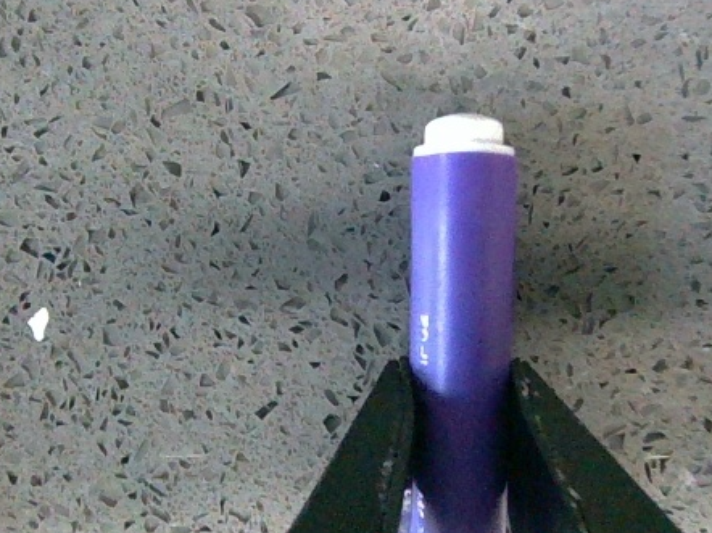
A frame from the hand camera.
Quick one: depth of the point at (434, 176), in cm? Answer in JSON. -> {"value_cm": 8.9}
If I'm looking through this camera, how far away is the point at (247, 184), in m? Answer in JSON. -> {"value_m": 0.107}
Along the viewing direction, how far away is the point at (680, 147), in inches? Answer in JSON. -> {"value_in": 3.9}
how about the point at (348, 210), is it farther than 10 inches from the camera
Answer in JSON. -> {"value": false}
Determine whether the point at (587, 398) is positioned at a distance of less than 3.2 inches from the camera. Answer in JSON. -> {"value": false}
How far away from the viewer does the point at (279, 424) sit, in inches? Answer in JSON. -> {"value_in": 4.3}
